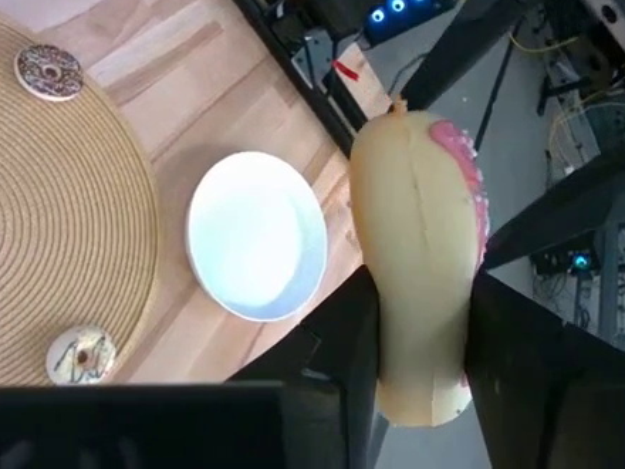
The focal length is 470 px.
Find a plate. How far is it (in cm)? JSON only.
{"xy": [257, 233], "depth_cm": 55.0}
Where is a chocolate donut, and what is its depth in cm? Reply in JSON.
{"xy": [49, 68], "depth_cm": 38.6}
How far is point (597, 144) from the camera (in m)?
5.31
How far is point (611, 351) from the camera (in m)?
0.07
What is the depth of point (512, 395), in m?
0.07
